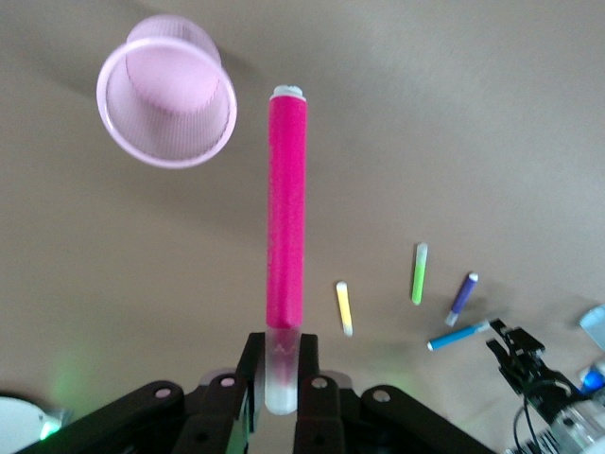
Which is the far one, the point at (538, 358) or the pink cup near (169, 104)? The point at (538, 358).
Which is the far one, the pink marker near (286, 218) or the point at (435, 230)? The point at (435, 230).
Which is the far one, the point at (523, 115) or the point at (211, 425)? The point at (523, 115).
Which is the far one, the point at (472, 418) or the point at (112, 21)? The point at (472, 418).
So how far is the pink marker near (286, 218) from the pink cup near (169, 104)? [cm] Roughly 25.3cm.
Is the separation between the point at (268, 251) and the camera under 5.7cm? No.
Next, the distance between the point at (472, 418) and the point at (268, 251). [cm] Roughly 124.7cm.
